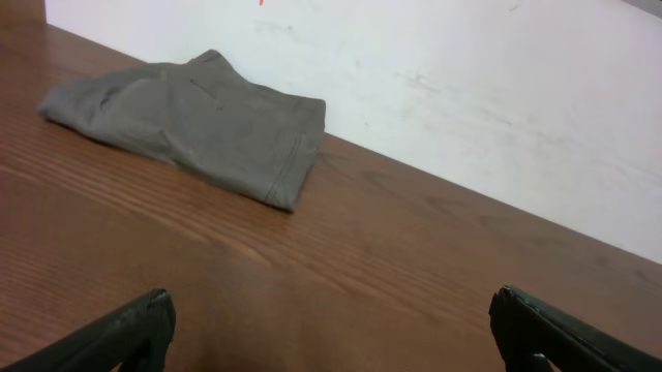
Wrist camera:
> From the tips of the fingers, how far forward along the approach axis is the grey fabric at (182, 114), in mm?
Roughly 341 millimetres ahead of the tips.
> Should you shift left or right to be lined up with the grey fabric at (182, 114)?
From what I can see, left.
